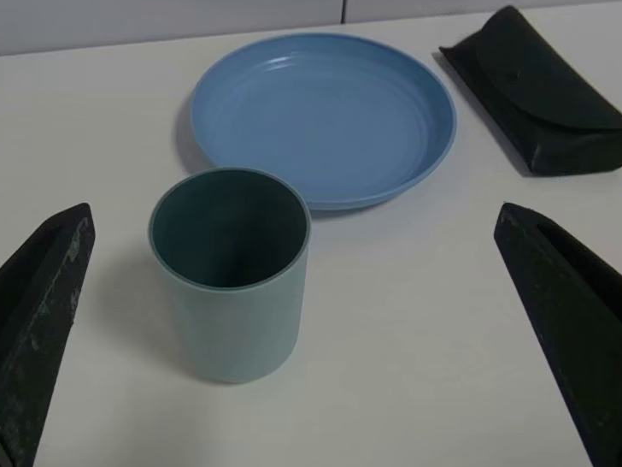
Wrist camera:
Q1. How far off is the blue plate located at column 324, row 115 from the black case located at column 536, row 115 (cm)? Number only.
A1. 15.4

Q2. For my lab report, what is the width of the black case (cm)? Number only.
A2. 7.0

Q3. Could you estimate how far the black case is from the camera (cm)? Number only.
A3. 39.3

